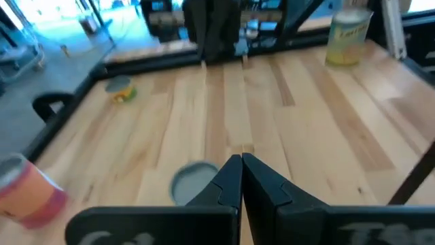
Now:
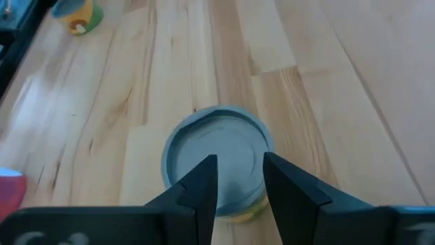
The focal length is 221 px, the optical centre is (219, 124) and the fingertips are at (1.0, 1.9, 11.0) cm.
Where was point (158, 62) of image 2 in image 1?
[170, 130]
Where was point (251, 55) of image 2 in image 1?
[228, 134]
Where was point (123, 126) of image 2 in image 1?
[140, 168]
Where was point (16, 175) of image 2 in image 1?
[61, 190]
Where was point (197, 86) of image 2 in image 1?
[193, 147]
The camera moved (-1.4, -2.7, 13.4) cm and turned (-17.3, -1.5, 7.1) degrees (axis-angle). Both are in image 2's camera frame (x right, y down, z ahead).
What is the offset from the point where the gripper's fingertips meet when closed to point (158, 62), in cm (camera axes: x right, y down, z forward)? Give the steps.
Same point in image 1: (170, 130)
Lens distortion: small
Corrected for the turn = (170, 130) rotated by (17.3, 1.5, -7.1) degrees = (171, 68)
Shift in x = 171 − 158 = 13 px
Pixels from centre = 171 − 219 = -48 px
Depth = (focal length × move right − pixels from centre × move ahead) / shift = (221 × (-1.4) − (-48) × 13.4) / 13 = (-309.4 − (-643.2)) / 13 = 333.8 / 13 = 25.7 cm
Right of the camera = (x − centre x) × depth / focal length = (158 − 219) × 25.7 / 221 = -7.1 cm
Down from the camera = (y − centre y) × depth / focal length = (62 − 124) × 25.7 / 221 = -7.2 cm
Offset = (right, down, depth) − fingertips = (-7.1, -7.2, 25.7) − (1.0, 1.9, 11.0) = (-8.1, -9.1, 14.7) cm
Would the fingertips close on that exact spot? no
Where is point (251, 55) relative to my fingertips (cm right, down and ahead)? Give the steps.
Same point in image 1: (228, 134)
Lens distortion: small
Corrected for the turn = (228, 134) rotated by (17.3, 1.5, -7.1) degrees = (231, 64)
Shift in x = 231 − 251 = -20 px
Pixels from centre = 231 − 219 = 12 px
Depth = (focal length × move right − pixels from centre × move ahead) / shift = (221 × (-1.4) − 12 × 13.4) / (-20) = (-309.4 − 160.8) / (-20) = -470.2 / (-20) = 23.5 cm
Right of the camera = (x − centre x) × depth / focal length = (251 − 219) × 23.5 / 221 = 3.4 cm
Down from the camera = (y − centre y) × depth / focal length = (55 − 124) × 23.5 / 221 = -7.3 cm
Offset = (right, down, depth) − fingertips = (3.4, -7.3, 23.5) − (1.0, 1.9, 11.0) = (2.4, -9.2, 12.5) cm
Would the fingertips close on that exact spot? no
